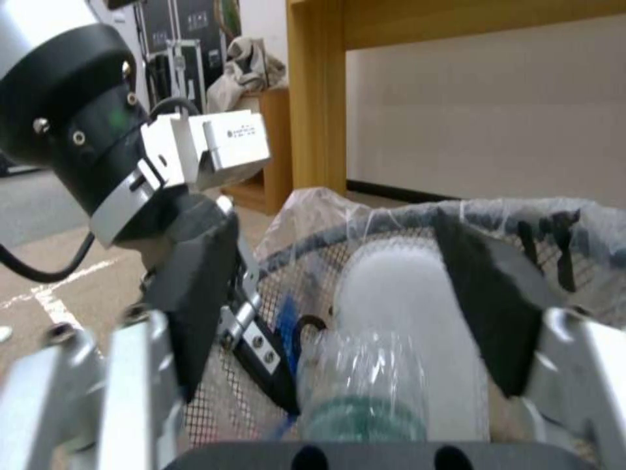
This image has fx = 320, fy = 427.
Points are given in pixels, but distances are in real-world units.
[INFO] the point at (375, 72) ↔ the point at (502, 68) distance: 1.9 feet
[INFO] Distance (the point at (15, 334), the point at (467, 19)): 5.6 feet
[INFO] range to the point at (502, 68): 4.3 feet
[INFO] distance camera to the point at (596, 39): 3.6 feet
